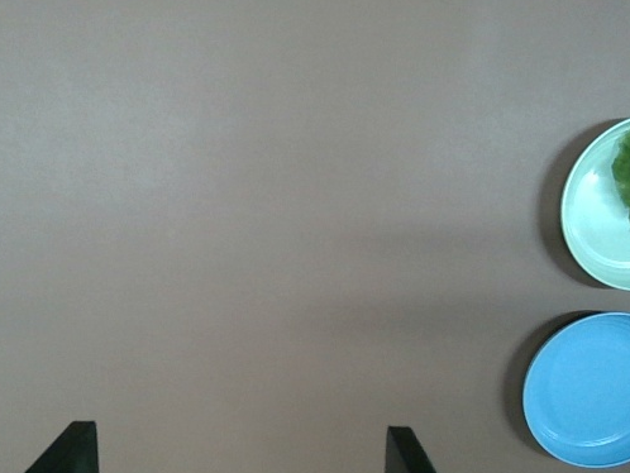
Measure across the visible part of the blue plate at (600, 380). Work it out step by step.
Physical span ≈ 19.2 cm
Edge pixels: (599, 314), (599, 467)
Apparent span = 467 − 314 = 153 px
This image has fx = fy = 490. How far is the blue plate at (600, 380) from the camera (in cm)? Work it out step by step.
Distance = focal length × physical span / apparent span = 490 × 19.2 / 153 = 61.5 cm
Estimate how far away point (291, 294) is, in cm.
58.0
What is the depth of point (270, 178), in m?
0.56
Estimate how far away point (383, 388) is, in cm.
60.1
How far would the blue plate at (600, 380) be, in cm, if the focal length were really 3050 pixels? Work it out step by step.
Distance = focal length × physical span / apparent span = 3050 × 19.2 / 153 = 382.7 cm
